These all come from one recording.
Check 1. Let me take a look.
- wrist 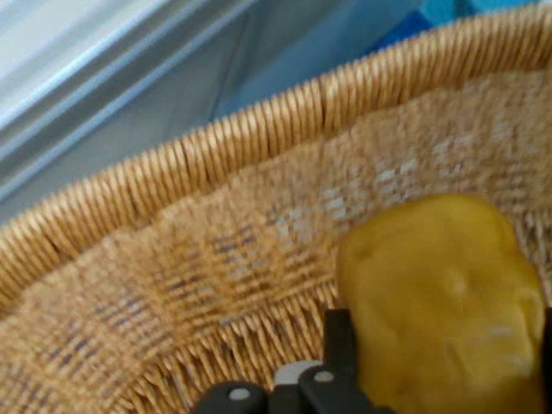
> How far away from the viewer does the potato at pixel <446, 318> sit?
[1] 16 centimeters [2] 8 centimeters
[1]
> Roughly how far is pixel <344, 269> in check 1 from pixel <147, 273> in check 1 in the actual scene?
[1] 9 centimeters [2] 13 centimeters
[1]
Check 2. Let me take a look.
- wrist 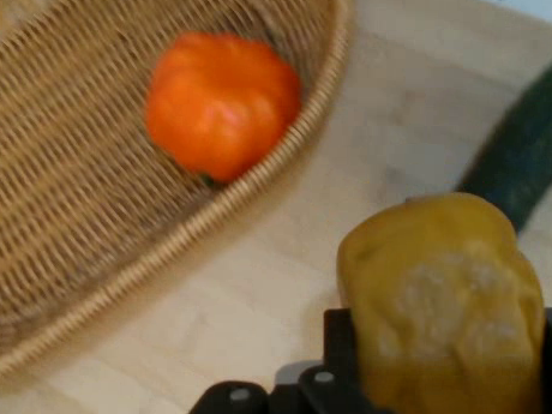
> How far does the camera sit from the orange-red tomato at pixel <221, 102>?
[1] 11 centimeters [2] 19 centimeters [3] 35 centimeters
[3]
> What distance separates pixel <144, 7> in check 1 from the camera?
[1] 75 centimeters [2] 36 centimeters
[2]
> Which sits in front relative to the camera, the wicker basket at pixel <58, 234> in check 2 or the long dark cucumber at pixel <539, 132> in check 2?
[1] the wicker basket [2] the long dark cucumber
[2]
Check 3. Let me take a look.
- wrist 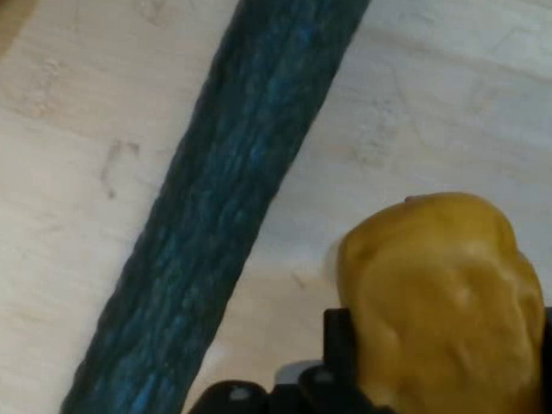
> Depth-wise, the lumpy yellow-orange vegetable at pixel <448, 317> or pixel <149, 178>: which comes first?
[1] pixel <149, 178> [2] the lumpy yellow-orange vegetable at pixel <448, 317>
[2]
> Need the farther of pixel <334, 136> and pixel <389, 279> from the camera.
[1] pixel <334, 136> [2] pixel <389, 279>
[1]
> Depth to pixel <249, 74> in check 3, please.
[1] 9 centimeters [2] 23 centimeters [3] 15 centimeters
[2]
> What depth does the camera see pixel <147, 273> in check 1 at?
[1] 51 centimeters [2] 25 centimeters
[2]
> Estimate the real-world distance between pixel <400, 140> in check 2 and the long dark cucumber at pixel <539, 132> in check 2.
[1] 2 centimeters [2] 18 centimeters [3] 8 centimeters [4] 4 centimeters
[3]
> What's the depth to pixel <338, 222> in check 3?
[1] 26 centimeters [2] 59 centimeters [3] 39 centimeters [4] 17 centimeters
[1]
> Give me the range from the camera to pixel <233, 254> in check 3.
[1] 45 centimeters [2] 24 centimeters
[2]
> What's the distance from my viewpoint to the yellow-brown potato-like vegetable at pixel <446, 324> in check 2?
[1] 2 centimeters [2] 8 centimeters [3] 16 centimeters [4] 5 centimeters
[3]
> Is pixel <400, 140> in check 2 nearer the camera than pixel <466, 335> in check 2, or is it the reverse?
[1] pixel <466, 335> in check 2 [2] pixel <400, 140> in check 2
[1]
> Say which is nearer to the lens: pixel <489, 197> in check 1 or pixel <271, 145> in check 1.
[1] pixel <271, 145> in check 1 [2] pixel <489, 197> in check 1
[1]
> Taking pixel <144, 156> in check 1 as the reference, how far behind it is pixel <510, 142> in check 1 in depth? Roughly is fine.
4 centimeters
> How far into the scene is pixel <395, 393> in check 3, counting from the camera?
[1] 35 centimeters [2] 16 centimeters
[2]
